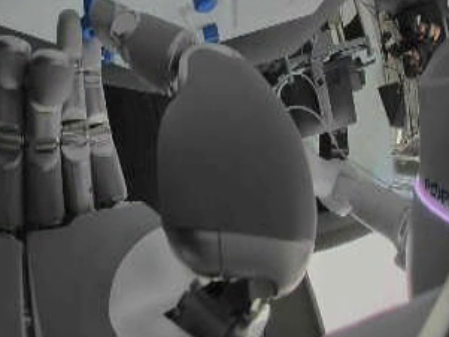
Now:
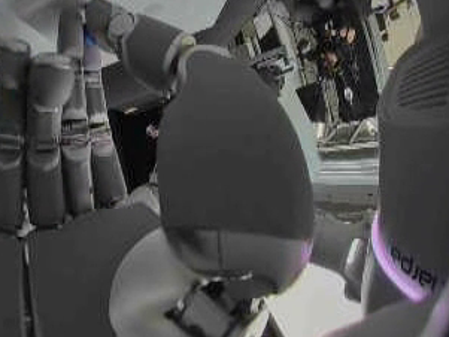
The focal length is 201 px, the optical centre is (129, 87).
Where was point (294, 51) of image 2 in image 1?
[378, 44]
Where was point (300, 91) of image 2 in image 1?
[382, 90]
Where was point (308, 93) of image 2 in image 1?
[390, 93]
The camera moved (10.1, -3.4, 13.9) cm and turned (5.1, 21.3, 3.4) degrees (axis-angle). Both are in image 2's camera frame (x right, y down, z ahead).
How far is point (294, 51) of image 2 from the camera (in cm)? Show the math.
Same point in image 1: (378, 44)
Lens distortion: too large to triangulate
Estimated depth ≈ 226.1 cm
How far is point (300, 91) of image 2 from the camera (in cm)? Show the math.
Same point in image 1: (382, 90)
Lens distortion: too large to triangulate
Estimated depth ≈ 218.4 cm
